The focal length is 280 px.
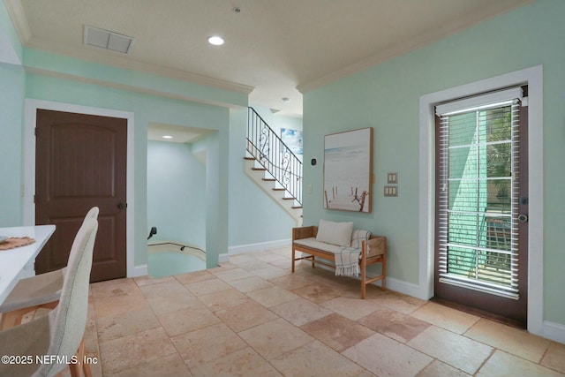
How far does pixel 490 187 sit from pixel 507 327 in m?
1.26

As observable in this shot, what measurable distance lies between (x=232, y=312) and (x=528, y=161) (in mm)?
3006

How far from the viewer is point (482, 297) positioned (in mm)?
2727

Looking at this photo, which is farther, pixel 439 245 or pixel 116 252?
pixel 116 252

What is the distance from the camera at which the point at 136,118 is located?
3.89 m

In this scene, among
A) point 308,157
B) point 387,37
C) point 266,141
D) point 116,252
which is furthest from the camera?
point 266,141

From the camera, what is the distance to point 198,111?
4441mm

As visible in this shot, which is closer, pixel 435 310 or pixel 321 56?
pixel 435 310

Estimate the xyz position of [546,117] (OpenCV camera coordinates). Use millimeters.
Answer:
(2158, -576, 2268)

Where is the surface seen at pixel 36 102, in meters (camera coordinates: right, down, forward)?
(-2.89, -1.01, 3.27)

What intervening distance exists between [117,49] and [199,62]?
3.04 feet

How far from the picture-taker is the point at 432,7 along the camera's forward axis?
8.23 feet

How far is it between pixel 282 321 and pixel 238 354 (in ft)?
1.93

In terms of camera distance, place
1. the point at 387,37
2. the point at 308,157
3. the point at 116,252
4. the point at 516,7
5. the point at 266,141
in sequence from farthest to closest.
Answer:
the point at 266,141 > the point at 308,157 > the point at 116,252 > the point at 387,37 > the point at 516,7

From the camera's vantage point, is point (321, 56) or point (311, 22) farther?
point (321, 56)

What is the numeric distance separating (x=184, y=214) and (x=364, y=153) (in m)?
4.87

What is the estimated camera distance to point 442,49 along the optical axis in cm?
290

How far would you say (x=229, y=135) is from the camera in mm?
4953

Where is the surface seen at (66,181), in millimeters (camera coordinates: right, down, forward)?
(-2689, -88, 3461)

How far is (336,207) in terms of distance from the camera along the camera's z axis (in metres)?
3.97

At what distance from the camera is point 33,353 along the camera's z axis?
108cm

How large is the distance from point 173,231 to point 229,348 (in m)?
5.22

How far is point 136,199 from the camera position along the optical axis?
3.90 meters
